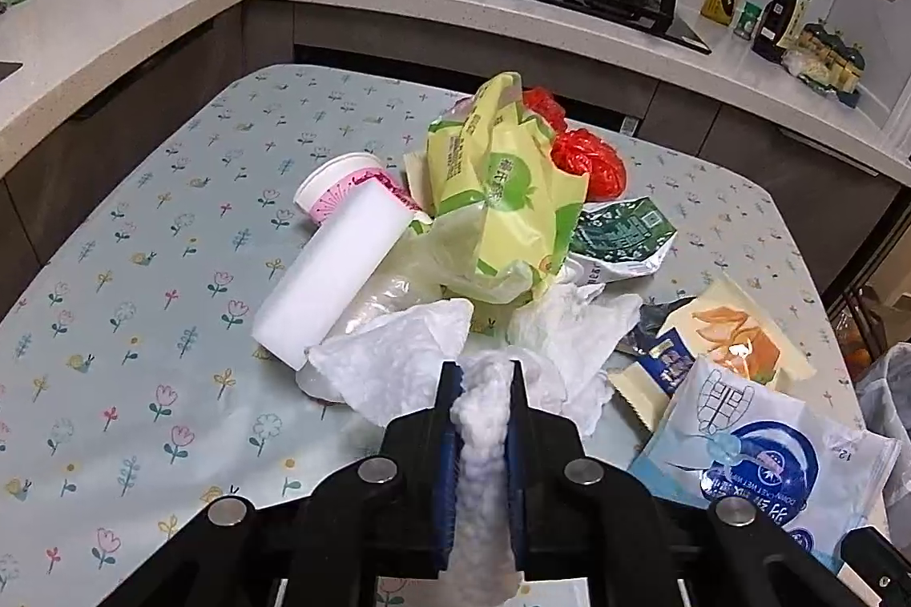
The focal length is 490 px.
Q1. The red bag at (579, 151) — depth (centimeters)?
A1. 43.2 cm

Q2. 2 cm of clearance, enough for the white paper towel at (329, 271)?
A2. No

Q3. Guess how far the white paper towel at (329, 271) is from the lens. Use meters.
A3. 0.231 m

